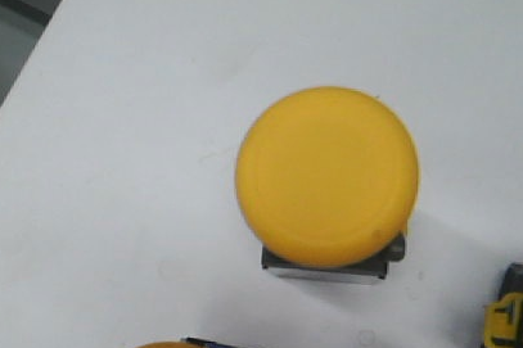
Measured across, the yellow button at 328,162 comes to 0.038m.
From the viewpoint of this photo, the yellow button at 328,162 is 0.131m away.
